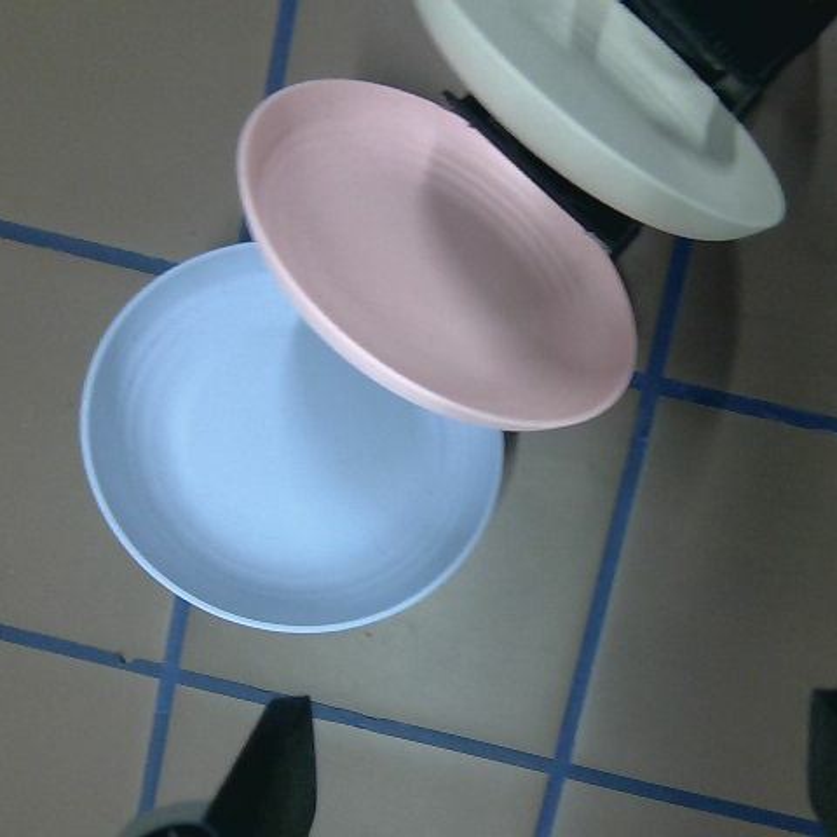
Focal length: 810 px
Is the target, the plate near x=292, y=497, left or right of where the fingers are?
left
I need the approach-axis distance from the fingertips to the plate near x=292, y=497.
10.7 inches
